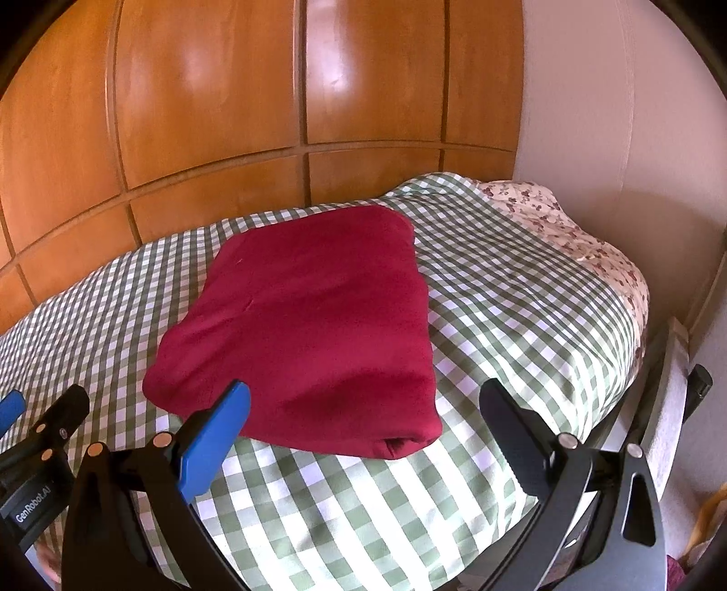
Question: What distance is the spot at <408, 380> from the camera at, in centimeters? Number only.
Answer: 17.1

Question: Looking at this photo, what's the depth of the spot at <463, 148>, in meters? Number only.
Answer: 0.680

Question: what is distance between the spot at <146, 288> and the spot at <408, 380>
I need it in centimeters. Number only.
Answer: 39.5

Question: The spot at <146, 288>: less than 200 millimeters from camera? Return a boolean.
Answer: False

